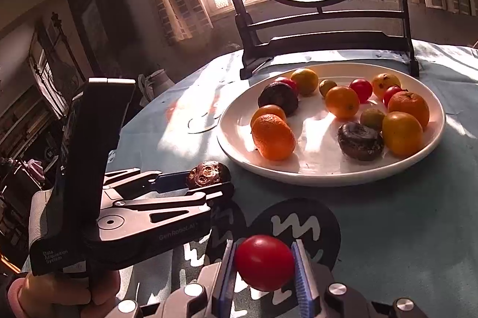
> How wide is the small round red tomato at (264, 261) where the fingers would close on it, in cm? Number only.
2.8
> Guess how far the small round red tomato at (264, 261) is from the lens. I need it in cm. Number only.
10.4
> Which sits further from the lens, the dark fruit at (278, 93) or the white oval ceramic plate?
dark fruit
